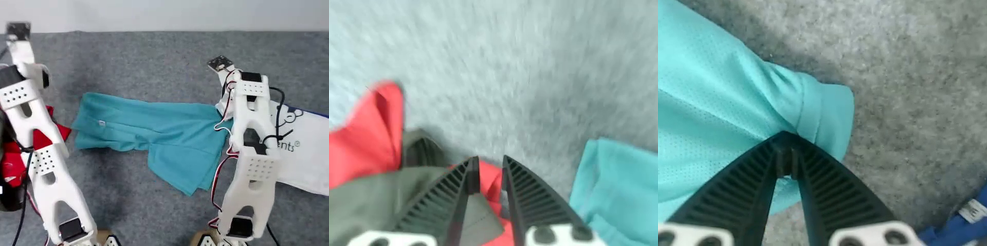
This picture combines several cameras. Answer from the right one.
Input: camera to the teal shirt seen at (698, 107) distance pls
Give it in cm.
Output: It's 11.5 centimeters away.
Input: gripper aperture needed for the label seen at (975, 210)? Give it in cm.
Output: It measures about 1.0 centimeters.
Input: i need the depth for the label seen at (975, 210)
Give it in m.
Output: Looks like 0.134 meters.
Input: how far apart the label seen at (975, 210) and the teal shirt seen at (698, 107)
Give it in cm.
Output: That's roughly 13.4 centimeters.
